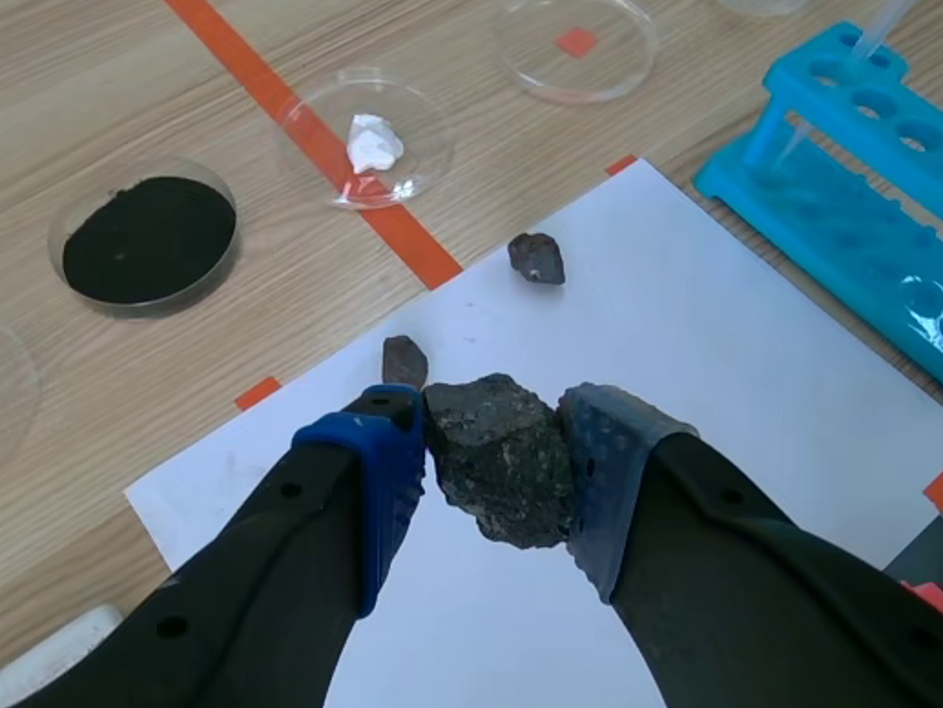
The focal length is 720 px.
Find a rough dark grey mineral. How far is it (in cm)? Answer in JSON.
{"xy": [495, 438], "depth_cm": 12.9}
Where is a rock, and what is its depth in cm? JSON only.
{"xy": [405, 362], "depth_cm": 28.9}
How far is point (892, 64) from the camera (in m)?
0.290
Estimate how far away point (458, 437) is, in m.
0.131
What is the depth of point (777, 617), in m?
0.084
